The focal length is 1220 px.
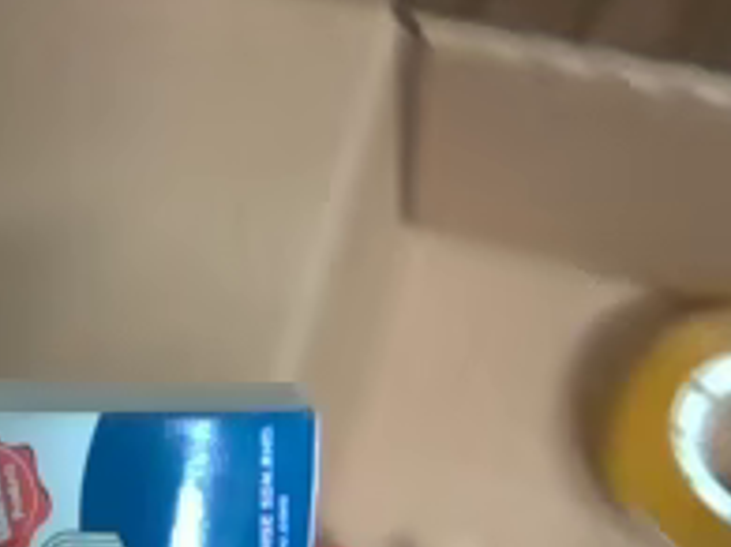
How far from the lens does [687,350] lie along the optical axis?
0.858 feet

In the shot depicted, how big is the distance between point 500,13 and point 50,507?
24.2cm

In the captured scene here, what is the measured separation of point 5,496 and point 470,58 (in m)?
0.130

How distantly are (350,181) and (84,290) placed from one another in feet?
0.144

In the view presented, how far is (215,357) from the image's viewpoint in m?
0.182

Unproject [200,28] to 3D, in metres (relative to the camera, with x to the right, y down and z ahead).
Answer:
(-0.027, -0.040, 0.196)

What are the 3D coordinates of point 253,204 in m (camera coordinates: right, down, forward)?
(-0.018, -0.011, 0.187)

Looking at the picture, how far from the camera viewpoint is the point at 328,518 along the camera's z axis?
10.46 inches

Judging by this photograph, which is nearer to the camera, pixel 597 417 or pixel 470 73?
pixel 470 73

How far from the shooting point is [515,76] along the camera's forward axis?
198 millimetres

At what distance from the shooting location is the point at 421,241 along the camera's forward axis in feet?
0.931

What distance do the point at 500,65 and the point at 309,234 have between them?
4.0 centimetres

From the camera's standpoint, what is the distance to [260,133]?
0.624 ft

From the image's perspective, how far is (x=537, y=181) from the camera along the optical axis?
0.780 ft

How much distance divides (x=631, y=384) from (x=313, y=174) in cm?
10.2

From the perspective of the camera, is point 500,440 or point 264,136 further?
point 500,440

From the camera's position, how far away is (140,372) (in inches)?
7.15

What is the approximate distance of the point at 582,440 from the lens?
0.271 m

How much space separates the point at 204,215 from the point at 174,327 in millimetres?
18

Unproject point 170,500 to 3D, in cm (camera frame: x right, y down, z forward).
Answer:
(-1.4, 1.6, 8.3)
